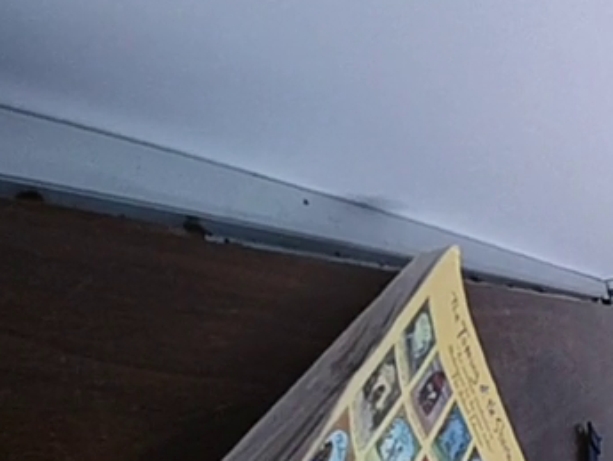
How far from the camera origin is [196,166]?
200mm

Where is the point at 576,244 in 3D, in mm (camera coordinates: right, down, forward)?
(211, 9, 437)

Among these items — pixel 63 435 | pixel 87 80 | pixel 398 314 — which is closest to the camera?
pixel 63 435

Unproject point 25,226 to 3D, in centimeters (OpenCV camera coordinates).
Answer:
(-6.5, -0.2, 12.8)

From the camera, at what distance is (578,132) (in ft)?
0.760

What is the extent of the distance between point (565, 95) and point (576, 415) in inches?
10.51

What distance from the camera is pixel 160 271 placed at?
155mm

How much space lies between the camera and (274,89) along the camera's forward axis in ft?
0.565

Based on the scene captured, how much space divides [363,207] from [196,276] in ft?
0.411

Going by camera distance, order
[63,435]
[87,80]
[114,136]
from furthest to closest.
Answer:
[114,136] > [87,80] > [63,435]

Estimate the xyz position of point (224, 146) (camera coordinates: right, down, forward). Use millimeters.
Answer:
(-28, -28, 201)

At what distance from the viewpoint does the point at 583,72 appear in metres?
0.183

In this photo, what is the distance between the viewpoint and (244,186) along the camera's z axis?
0.216m

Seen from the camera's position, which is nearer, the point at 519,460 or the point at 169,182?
the point at 169,182

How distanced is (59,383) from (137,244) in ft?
0.141

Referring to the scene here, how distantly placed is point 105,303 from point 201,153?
0.253ft

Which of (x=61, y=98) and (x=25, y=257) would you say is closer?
(x=25, y=257)

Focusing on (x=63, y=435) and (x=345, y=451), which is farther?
(x=345, y=451)

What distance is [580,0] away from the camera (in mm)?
144

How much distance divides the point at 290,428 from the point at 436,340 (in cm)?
9.4

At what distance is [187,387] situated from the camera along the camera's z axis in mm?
148

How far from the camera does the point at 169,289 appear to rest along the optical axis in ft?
0.507

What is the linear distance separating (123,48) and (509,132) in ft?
0.496
